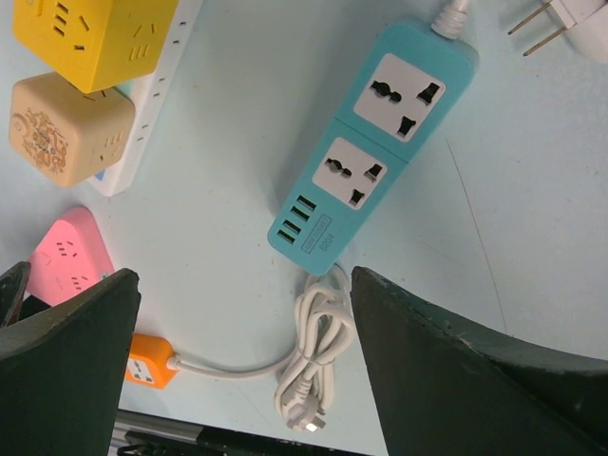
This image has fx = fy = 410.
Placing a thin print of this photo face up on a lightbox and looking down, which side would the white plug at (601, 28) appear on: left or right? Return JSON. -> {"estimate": "right"}
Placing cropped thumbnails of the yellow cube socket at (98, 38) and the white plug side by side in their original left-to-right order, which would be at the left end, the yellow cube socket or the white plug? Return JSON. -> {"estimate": "the yellow cube socket"}
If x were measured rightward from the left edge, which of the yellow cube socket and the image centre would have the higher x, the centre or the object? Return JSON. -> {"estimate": "the centre"}
